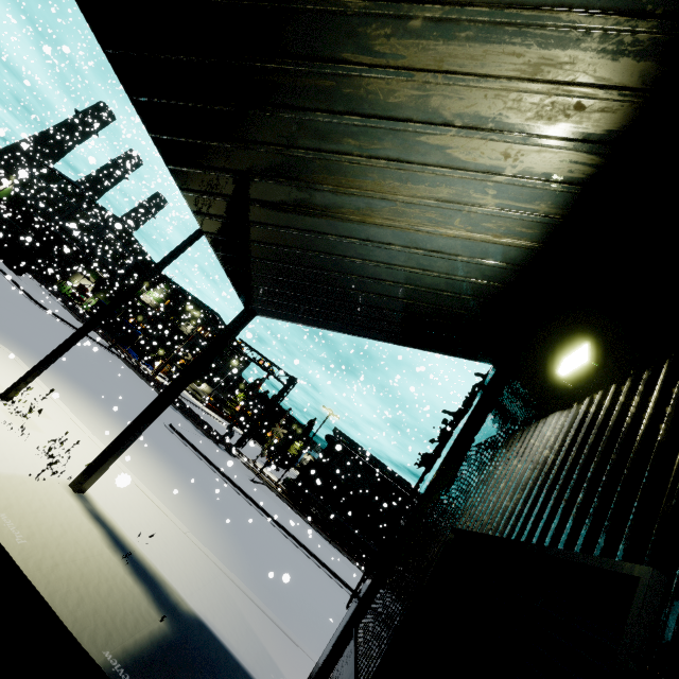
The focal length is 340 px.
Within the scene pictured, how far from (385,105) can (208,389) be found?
77500mm

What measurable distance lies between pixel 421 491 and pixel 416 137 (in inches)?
238

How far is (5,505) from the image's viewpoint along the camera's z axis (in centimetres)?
519

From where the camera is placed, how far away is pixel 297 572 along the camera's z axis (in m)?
14.4

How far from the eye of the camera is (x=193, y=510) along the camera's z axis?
11859 mm

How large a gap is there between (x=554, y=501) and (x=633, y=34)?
142 inches

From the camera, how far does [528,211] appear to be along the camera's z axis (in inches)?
167

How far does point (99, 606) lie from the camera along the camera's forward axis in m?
4.80

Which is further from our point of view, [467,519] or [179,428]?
[179,428]

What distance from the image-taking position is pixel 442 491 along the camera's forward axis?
5766mm

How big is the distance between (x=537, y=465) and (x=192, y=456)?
20235mm

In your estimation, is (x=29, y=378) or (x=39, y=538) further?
(x=29, y=378)

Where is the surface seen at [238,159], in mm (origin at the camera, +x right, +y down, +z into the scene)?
(-1387, -2462, 4648)

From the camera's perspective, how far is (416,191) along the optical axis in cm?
439

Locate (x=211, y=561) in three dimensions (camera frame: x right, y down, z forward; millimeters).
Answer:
(-3257, 5662, 8648)

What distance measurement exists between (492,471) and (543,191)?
3344 millimetres

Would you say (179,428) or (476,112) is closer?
(476,112)

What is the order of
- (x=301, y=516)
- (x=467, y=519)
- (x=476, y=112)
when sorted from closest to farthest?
(x=476, y=112)
(x=467, y=519)
(x=301, y=516)

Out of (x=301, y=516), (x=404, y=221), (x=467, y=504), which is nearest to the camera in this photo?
(x=467, y=504)

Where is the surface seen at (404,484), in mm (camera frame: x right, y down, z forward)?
(9489, 21062, 49375)

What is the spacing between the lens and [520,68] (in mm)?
3012

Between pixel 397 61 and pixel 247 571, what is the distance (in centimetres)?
1281

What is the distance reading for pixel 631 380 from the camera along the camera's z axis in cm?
239
